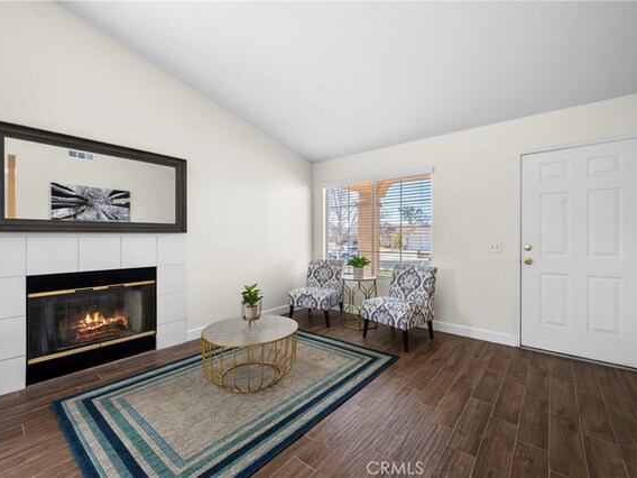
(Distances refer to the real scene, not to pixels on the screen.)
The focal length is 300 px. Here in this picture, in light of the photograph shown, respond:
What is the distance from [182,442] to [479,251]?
3297 mm

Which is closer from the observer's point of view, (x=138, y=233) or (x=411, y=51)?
(x=411, y=51)

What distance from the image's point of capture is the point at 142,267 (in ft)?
10.4

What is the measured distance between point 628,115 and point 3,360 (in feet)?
18.6

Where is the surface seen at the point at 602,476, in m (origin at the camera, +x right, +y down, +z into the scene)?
(1.46, 1.21, 1.48)

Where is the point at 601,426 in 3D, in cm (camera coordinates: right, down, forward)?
(182, 121, 186)

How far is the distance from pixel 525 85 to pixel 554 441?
9.19 ft

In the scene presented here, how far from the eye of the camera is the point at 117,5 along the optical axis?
260cm

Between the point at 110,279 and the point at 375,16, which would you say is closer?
the point at 375,16

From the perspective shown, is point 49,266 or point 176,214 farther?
point 176,214

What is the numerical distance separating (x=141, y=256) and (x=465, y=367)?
3.39 m

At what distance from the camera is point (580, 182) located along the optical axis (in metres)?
2.82

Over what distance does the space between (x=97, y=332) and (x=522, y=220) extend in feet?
14.6

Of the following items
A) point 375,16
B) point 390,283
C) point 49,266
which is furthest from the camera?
point 390,283

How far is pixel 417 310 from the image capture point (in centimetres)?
324

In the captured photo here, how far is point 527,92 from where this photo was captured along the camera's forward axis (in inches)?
108

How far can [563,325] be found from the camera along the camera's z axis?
292cm

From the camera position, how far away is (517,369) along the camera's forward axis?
8.69 ft

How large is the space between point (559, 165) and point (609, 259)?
1.01 metres

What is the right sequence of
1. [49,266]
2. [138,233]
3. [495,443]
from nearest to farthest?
[495,443] → [49,266] → [138,233]

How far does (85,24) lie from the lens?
2.82 m

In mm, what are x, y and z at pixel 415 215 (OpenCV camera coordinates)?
(1315, -310, 3961)

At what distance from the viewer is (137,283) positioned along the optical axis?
3128 mm
